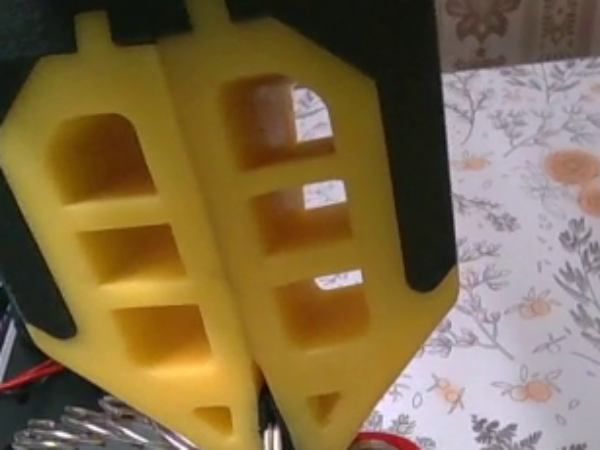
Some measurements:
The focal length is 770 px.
Of the two, pixel (247, 423) and pixel (538, 77), which one is farther back?
[1] pixel (538, 77)
[2] pixel (247, 423)
[1]
Of the two, pixel (487, 372) and pixel (94, 100), which one is farther back?
[1] pixel (94, 100)
[2] pixel (487, 372)
[2]
Of the two, pixel (507, 417) and pixel (563, 259), which one is farther back?
[1] pixel (507, 417)
[2] pixel (563, 259)
[2]
Find the distance between pixel (247, 423) and pixel (563, 259).
[1] 25.2 centimeters
[2] 38.6 centimeters
[2]
What's the z-distance of pixel (151, 253) from the camera?
[1] 5.2 centimeters
[2] 15.9 centimeters
[3] 9.0 centimeters
[4] 2.9 centimeters
[3]
